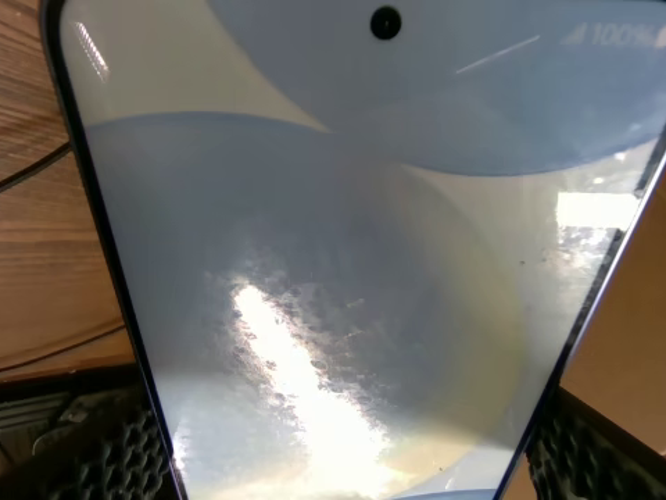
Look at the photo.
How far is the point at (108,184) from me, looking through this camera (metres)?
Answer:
Its depth is about 0.062 m.
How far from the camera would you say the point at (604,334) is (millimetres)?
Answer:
Around 750 mm.
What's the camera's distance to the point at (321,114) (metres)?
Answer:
Maybe 0.058 m.
